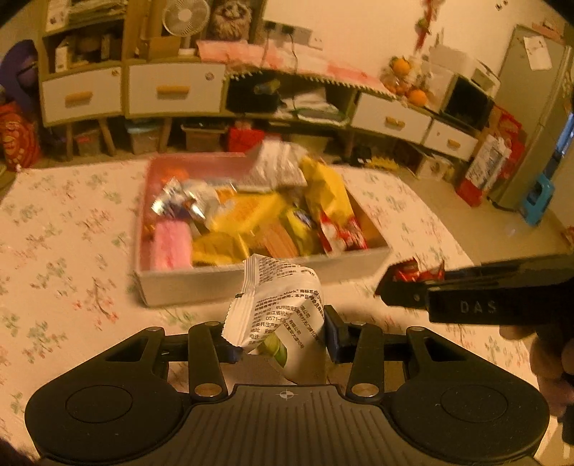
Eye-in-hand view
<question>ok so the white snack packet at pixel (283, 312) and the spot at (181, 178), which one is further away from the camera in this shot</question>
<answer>Checking the white snack packet at pixel (283, 312) against the spot at (181, 178), the farther from the camera turns out to be the spot at (181, 178).</answer>
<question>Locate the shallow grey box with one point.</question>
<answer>(230, 281)</answer>
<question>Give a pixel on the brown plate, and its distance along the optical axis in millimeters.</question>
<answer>I can't see the brown plate here.</answer>
